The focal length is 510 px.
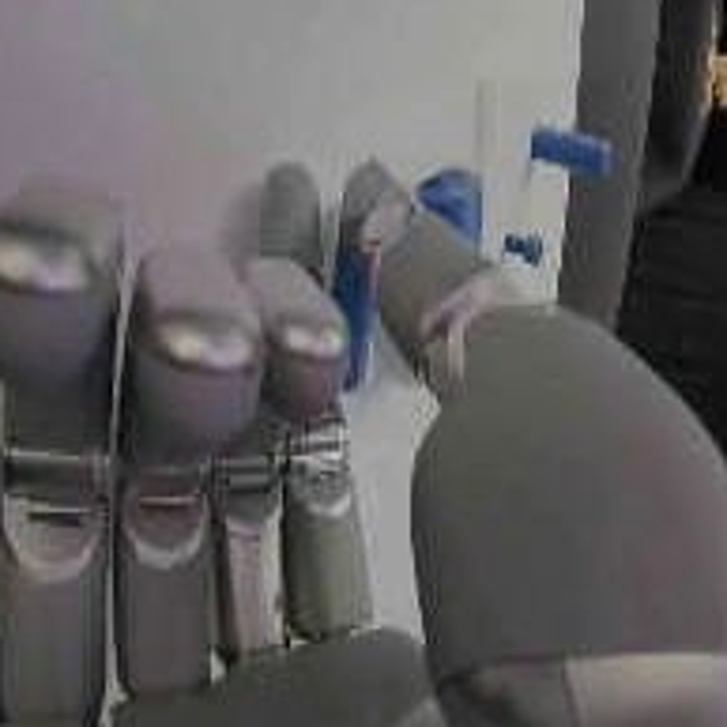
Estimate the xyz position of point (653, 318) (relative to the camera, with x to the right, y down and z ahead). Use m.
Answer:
(1.024, -0.122, 1.609)

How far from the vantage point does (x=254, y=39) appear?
0.120 meters

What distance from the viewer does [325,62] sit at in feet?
0.463

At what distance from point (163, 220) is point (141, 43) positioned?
0.035 m

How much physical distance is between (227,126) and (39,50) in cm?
5.1

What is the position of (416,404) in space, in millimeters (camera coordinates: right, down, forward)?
(26, 16, 242)

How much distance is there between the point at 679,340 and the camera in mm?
1506

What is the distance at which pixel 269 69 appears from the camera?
0.127 m

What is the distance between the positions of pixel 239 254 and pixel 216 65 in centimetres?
4.2

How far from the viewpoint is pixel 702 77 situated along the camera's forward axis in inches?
44.88

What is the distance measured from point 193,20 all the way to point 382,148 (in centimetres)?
8.2

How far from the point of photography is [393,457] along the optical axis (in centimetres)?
23.7

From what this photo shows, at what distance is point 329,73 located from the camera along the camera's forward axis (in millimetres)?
144

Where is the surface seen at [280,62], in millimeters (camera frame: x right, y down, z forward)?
(-23, -67, 129)

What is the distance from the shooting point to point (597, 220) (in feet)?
1.552

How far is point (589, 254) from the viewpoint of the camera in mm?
478

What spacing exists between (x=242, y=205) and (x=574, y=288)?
0.398 m

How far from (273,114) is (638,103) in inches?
22.08
